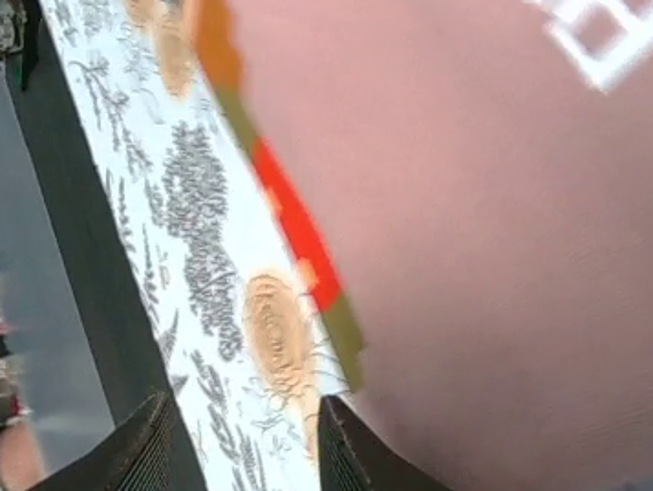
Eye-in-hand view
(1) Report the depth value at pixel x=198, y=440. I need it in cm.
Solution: Roughly 29.8 cm
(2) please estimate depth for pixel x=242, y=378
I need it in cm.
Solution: Roughly 24.9 cm
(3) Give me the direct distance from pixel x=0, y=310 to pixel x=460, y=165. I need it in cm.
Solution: Roughly 77.1 cm
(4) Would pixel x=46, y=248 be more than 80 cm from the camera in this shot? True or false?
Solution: False
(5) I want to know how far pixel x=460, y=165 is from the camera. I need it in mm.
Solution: Roughly 113 mm
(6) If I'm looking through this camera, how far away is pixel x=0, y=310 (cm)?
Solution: Roughly 77.4 cm
